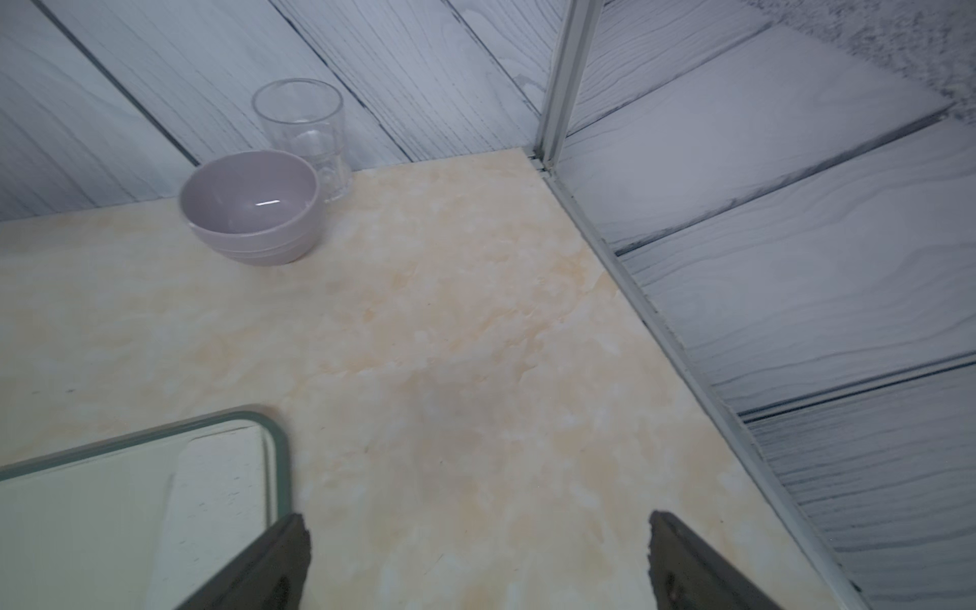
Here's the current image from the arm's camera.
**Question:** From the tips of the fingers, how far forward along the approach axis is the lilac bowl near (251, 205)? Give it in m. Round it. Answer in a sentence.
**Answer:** The forward distance from the fingertips along the gripper's pointing direction to the lilac bowl near (251, 205) is 0.33 m.

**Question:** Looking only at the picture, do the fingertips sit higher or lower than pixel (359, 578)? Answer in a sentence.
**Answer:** In the picture, the fingertips appear higher than pixel (359, 578).

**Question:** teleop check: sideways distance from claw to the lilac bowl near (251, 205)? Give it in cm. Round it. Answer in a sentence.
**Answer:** The arm's lateral step to align the jaws with the lilac bowl near (251, 205) is 26 cm to the left.

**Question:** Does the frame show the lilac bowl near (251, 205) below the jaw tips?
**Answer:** No.

